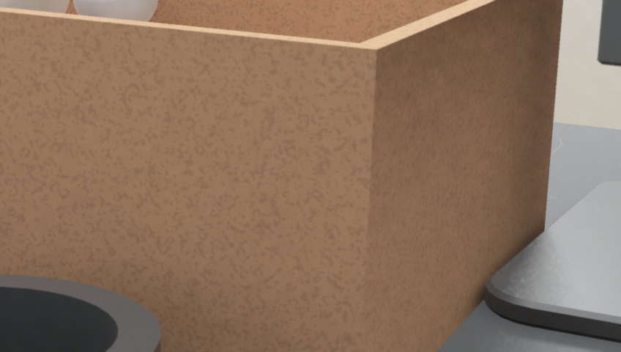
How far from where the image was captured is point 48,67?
46.8cm

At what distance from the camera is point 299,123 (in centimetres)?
44.1

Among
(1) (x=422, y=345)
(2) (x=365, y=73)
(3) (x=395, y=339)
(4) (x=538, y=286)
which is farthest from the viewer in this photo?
(4) (x=538, y=286)

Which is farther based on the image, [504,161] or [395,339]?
[504,161]

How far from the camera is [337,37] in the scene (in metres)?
0.701

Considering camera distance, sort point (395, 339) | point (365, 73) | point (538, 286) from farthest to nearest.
point (538, 286) → point (395, 339) → point (365, 73)

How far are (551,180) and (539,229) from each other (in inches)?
4.46

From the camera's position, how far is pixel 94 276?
478mm

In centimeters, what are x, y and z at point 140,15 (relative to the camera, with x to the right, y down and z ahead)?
(-7.8, -7.3, 68.9)

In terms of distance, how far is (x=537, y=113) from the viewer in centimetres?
64.4

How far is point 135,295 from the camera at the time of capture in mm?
474

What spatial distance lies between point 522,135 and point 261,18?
6.08 inches

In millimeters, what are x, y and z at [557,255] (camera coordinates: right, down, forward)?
(102, 33, 622)

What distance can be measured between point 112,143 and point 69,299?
5.9 centimetres

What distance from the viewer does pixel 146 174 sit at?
463mm

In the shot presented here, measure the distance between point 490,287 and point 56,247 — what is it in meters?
0.181

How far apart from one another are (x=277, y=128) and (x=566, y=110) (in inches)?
138.80

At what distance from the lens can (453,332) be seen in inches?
21.81

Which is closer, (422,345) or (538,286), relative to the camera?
(422,345)

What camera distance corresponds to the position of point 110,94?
0.462 metres

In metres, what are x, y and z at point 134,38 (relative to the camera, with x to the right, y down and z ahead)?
(-0.053, -0.042, 0.455)

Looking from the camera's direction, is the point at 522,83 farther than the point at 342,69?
Yes
